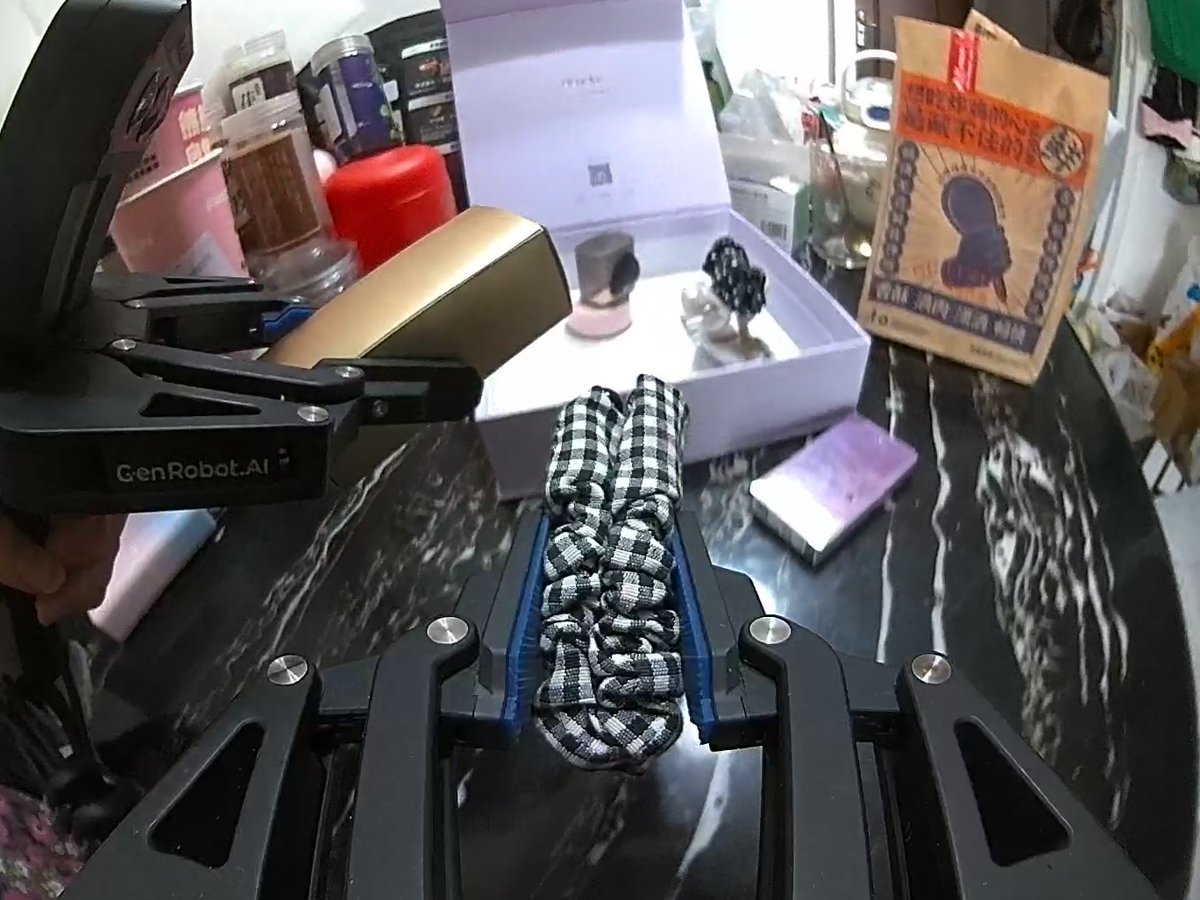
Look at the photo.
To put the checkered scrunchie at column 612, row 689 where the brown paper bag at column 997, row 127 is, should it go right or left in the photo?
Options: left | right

right

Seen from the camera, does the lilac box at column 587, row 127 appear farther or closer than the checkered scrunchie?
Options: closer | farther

farther

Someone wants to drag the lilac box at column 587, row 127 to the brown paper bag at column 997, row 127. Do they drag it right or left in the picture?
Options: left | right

right

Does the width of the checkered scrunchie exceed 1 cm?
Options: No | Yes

Yes

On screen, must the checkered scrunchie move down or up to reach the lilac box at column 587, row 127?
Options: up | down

up

